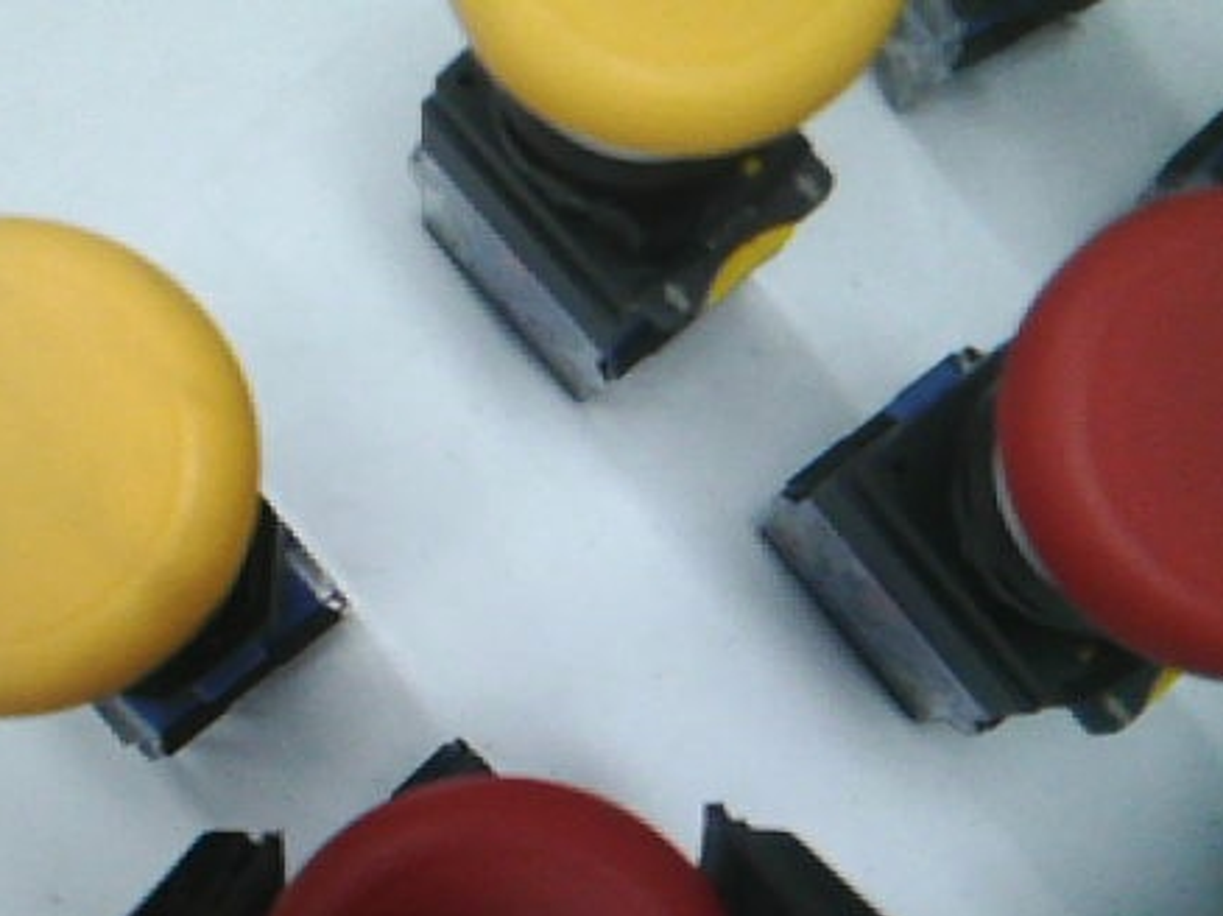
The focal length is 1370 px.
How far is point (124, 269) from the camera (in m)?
0.10
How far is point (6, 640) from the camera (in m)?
0.10
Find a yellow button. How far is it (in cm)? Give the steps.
Position in the image: (1, 439)
Edge pixels: (1, 219), (1, 713)
Size in pixels = 713 - 219 = 494 px
Physical size ~ 3.7 cm
Depth = focal length * physical size / size in pixels = 1370 * 3.7 / 494 = 10.3 cm
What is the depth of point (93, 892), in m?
0.17
